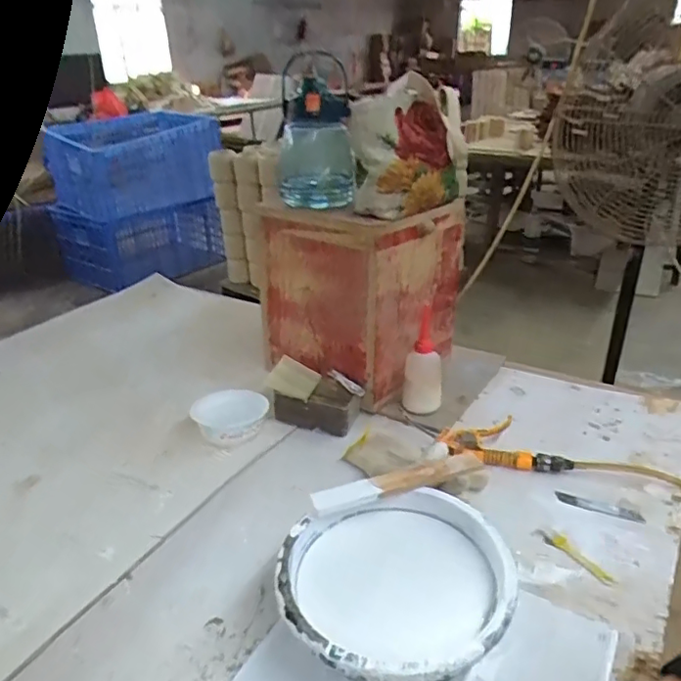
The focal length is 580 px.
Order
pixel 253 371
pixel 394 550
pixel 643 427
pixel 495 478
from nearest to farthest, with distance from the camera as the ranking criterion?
pixel 394 550
pixel 495 478
pixel 643 427
pixel 253 371

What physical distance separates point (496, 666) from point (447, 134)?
0.700m

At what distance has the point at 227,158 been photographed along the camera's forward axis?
2.623 m

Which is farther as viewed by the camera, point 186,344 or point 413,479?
point 186,344

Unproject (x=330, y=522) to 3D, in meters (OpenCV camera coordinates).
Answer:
(-0.011, 0.197, 0.630)

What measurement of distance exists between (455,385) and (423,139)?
41.7 cm

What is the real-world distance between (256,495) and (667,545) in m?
0.496

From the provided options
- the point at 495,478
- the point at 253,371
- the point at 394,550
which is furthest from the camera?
the point at 253,371

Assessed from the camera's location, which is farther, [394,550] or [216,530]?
[216,530]

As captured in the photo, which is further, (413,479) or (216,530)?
(216,530)

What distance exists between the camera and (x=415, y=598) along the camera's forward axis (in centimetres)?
54.4

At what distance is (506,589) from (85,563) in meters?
0.463

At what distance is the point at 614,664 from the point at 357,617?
0.250 metres

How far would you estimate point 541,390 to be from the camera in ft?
3.281

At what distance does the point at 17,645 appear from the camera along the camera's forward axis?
579mm

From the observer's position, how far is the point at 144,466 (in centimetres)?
81.5

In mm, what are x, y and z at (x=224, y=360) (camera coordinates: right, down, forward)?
(-219, 38, 1097)

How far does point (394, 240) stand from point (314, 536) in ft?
1.444

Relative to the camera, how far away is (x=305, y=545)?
59.5 centimetres

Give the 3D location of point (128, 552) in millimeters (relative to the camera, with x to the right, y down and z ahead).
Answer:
(-247, 247, 677)

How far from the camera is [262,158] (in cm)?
271.4

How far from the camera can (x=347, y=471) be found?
82.5cm

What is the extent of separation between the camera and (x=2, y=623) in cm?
60.1
